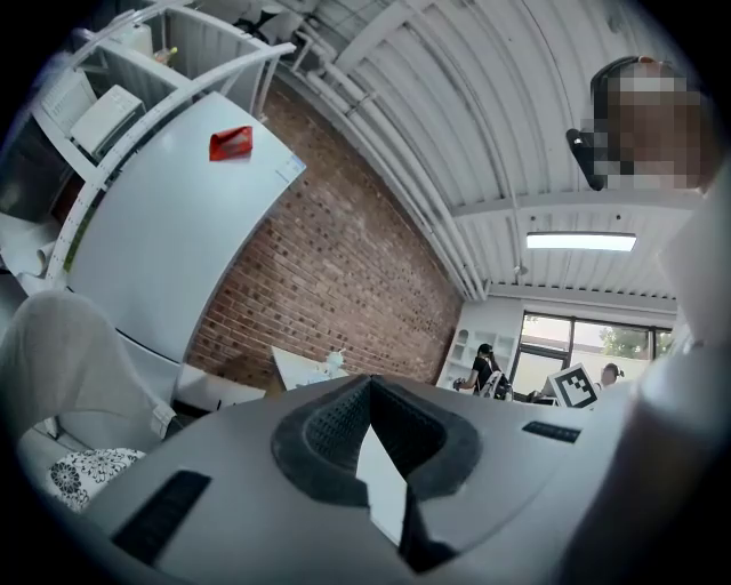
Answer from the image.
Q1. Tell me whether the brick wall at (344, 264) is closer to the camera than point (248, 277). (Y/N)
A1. N.

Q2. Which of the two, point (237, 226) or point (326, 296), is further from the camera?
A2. point (326, 296)

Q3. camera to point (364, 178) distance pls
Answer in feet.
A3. 4.9

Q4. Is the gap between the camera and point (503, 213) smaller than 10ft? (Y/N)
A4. Y.

